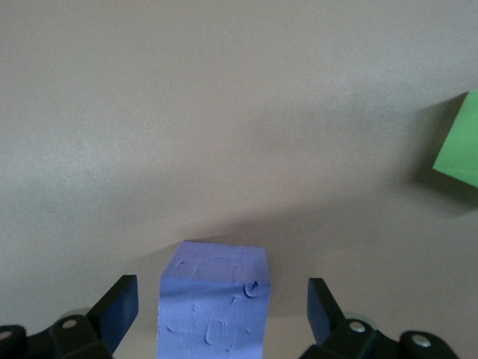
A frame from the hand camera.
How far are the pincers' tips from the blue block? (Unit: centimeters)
1
